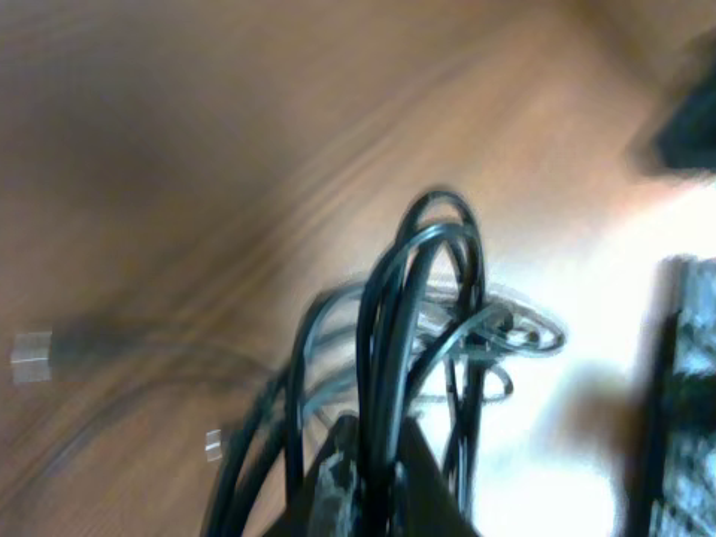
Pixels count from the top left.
In terms of distance to the camera, between pixel (209, 337) and pixel (715, 285) the larger belongs to pixel (715, 285).
Seen from the camera, pixel (81, 94) lies at a depth of 0.265m.
A straight line from pixel (133, 172) to pixel (215, 155) would be 0.047m long.
